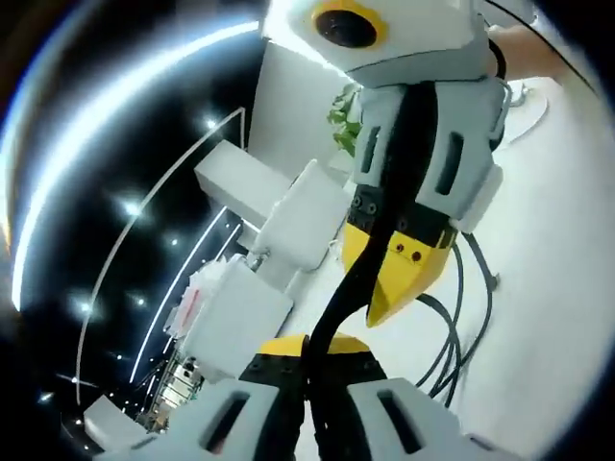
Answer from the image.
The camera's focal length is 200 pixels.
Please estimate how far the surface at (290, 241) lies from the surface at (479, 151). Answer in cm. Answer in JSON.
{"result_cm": 65.7}
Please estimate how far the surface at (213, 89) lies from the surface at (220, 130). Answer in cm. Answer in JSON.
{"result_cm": 95.2}
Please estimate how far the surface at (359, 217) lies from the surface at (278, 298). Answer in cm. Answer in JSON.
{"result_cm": 64.1}
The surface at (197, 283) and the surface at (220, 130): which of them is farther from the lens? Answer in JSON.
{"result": "surface at (220, 130)"}
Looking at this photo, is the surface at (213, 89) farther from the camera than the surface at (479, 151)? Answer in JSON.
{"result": true}
